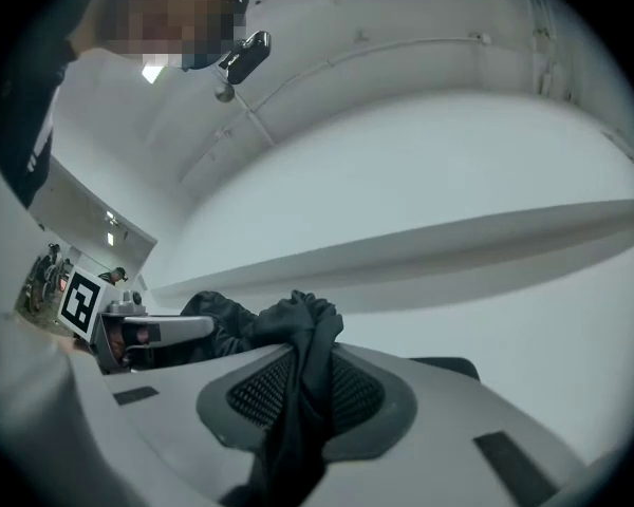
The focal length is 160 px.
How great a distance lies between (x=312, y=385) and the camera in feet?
0.276

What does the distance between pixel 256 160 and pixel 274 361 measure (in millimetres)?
1849

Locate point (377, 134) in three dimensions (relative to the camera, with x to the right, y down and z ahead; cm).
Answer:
(30.5, -59.9, 67.5)

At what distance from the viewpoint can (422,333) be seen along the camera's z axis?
33.8cm

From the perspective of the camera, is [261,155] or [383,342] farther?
[261,155]

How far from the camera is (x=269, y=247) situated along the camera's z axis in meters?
0.550

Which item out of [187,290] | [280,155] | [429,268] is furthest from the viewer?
[280,155]

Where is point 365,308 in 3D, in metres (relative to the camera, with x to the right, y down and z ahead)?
(0.142, 0.163, 0.444)

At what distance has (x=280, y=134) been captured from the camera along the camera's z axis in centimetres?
140.8

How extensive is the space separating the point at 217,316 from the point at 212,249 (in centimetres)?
81.3

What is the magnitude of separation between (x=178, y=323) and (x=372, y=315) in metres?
0.438

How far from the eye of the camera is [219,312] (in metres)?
0.155

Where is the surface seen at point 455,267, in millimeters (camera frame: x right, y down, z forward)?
(400, 38, 376)

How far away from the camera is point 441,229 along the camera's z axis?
12.88 inches

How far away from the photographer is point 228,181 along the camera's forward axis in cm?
160.0

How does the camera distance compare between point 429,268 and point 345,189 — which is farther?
point 345,189

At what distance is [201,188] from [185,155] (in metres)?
0.536

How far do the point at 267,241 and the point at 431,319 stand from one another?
0.576 metres

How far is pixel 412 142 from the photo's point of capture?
52.5cm

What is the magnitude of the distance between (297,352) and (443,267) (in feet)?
1.597

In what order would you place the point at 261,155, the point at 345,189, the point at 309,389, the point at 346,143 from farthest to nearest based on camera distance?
the point at 261,155, the point at 346,143, the point at 345,189, the point at 309,389

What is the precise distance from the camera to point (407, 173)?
44.4 cm

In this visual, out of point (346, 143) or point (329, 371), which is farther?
point (346, 143)
